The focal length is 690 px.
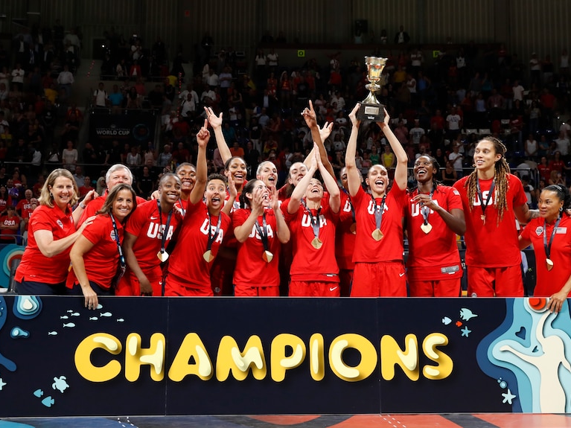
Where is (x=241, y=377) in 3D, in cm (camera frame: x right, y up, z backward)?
(-37, -139, -582)

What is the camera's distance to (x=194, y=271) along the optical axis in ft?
21.7

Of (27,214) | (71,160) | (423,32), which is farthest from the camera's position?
(423,32)

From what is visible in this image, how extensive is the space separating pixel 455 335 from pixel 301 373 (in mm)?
1378

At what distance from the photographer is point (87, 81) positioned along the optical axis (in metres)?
21.9

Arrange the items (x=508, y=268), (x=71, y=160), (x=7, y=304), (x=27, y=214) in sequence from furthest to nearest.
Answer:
(x=71, y=160) > (x=27, y=214) > (x=508, y=268) > (x=7, y=304)

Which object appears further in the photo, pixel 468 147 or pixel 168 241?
pixel 468 147

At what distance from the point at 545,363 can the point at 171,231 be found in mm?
3588

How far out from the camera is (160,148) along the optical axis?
19510mm

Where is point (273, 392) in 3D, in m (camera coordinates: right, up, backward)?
(-0.10, -1.52, -5.83)

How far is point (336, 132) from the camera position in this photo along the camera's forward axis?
19.1 meters

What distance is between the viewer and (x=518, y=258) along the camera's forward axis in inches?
268

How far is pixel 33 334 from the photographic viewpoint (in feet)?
18.7

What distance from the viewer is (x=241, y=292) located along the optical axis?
6616 millimetres

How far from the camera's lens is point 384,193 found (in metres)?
6.75

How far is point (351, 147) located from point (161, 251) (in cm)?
209

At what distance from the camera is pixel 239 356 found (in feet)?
19.2

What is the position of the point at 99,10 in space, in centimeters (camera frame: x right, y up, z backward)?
(-658, 721, -2430)

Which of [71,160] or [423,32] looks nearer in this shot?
[71,160]

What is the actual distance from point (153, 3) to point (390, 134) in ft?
64.7

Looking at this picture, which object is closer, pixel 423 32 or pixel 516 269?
pixel 516 269

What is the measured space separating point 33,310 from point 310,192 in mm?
2783

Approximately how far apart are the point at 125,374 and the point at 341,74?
1765 centimetres
